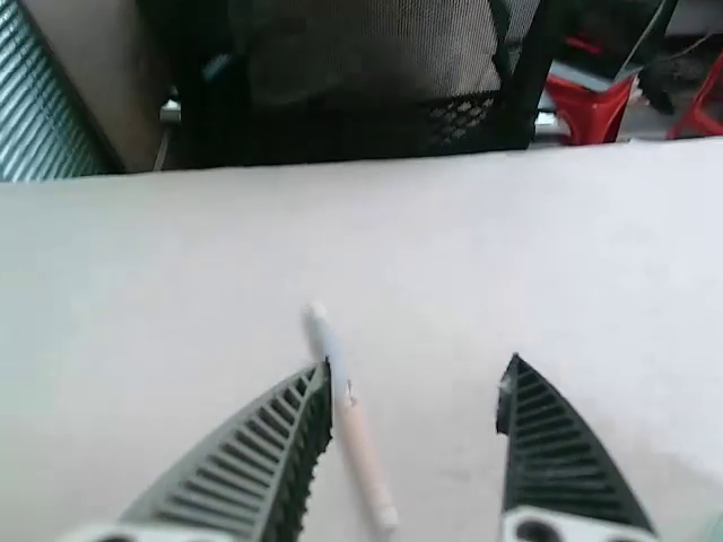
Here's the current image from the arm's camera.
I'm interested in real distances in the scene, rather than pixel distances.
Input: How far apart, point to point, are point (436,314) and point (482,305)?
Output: around 3.1 cm
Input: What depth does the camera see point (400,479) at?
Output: around 25.3 cm
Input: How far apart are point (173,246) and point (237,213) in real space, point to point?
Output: around 5.4 cm
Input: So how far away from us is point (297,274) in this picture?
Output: around 34.8 cm
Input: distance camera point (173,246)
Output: around 36.8 cm
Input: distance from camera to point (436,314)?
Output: around 32.4 cm
